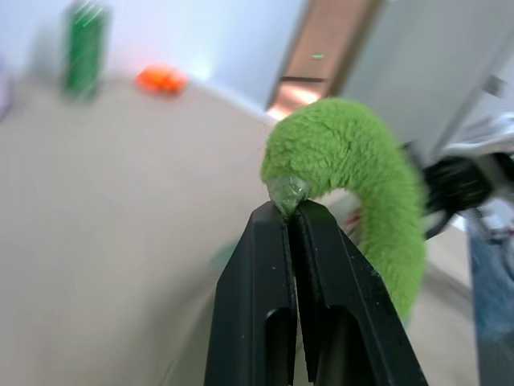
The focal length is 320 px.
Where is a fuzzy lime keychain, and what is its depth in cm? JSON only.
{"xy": [331, 145], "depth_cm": 9.2}
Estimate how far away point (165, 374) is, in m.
0.210
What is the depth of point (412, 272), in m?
0.098
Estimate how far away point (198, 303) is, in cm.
26.4
